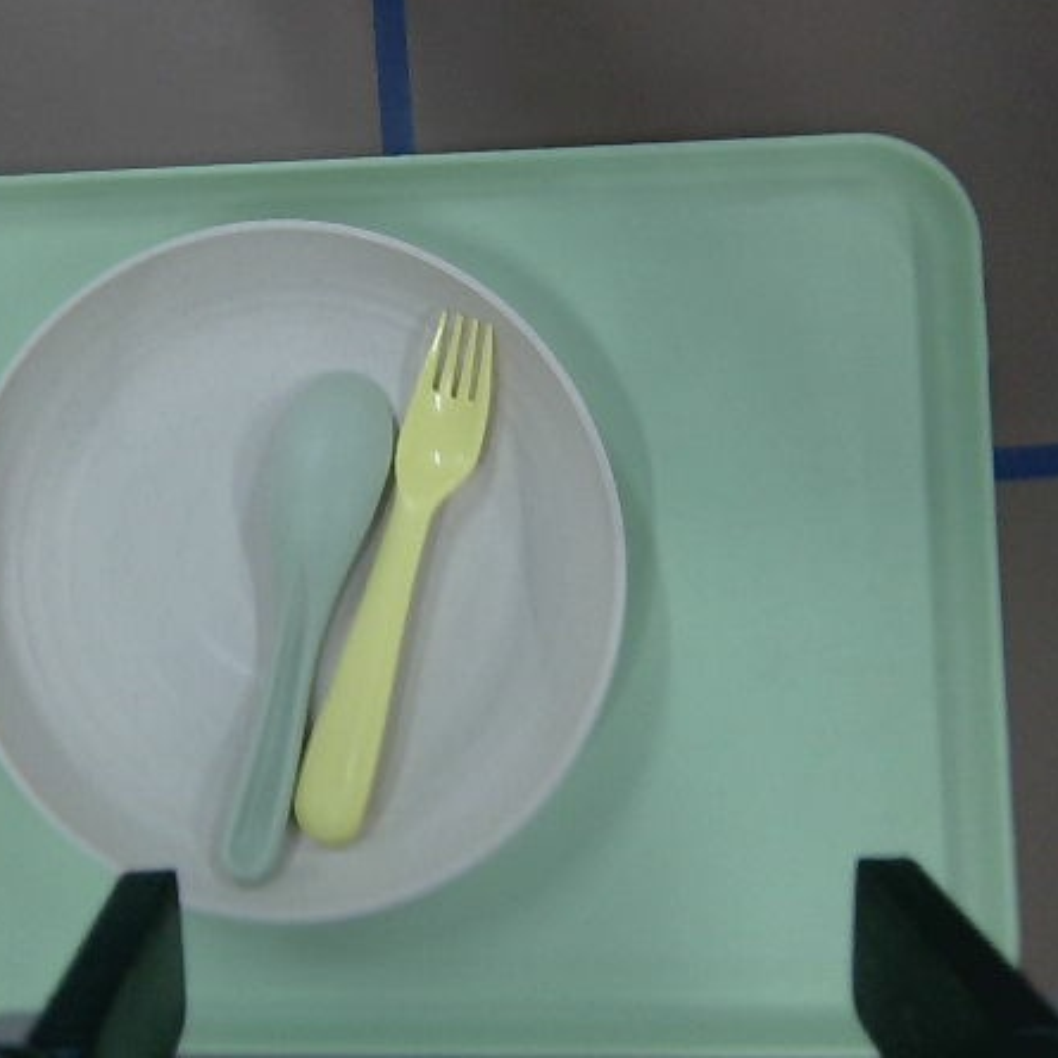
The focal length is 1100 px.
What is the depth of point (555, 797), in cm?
33.3
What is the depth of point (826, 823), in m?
0.33
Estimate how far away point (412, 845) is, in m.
0.33
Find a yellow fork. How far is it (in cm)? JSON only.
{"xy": [441, 433], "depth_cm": 33.4}
